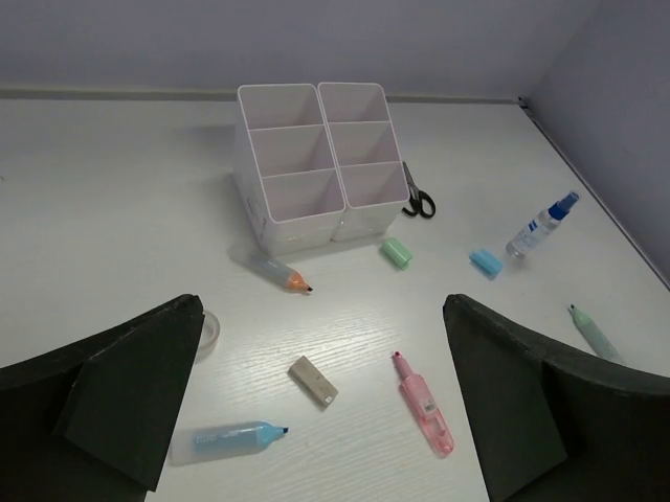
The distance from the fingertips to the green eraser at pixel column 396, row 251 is 397 mm.
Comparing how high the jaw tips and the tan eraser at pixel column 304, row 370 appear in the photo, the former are higher.
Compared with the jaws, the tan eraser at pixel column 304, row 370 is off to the left.
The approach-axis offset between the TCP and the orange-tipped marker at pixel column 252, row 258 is 220 mm.
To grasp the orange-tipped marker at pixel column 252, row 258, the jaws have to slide left.
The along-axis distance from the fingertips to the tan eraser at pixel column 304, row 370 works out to 93 mm.
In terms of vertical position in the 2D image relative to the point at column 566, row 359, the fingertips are further up.
